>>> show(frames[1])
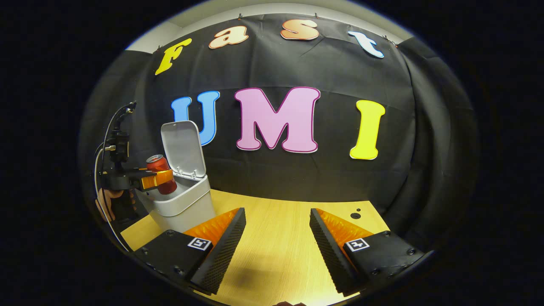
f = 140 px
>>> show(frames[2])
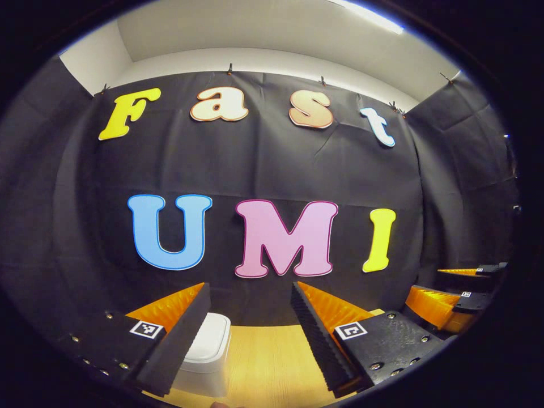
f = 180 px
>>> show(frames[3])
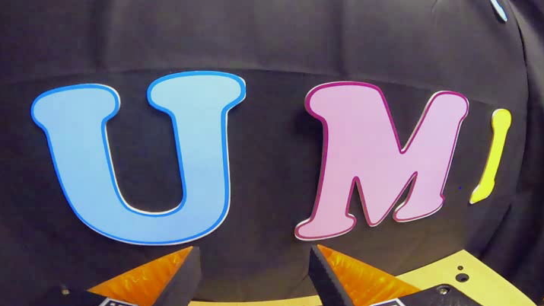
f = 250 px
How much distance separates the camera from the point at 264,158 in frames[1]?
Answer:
From where the picture was taken, the point at 264,158 in frames[1] is about 607mm away.
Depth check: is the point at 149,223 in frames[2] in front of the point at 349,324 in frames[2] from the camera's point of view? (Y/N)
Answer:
N
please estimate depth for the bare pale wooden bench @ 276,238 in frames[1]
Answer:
The bare pale wooden bench @ 276,238 in frames[1] has a depth from the camera of 448mm.
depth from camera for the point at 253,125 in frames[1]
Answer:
Along the camera's viewing axis, the point at 253,125 in frames[1] is 546mm out.
